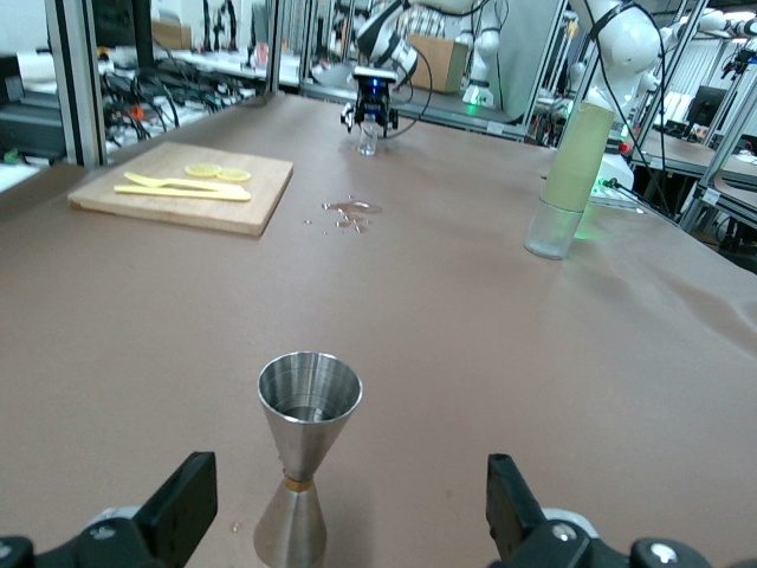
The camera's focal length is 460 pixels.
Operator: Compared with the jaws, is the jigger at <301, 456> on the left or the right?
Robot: left
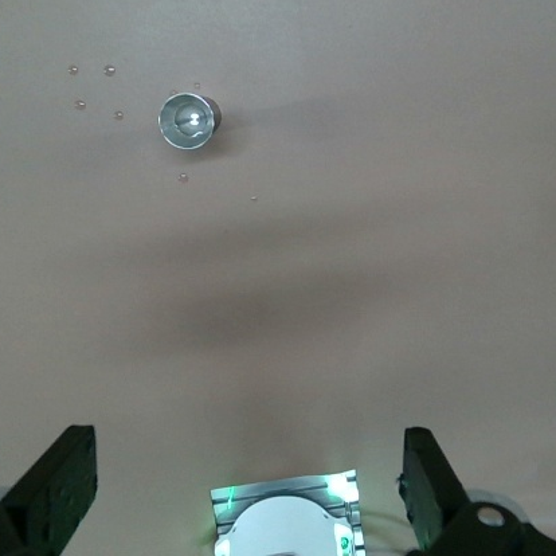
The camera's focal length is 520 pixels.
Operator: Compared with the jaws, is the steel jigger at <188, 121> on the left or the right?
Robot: left
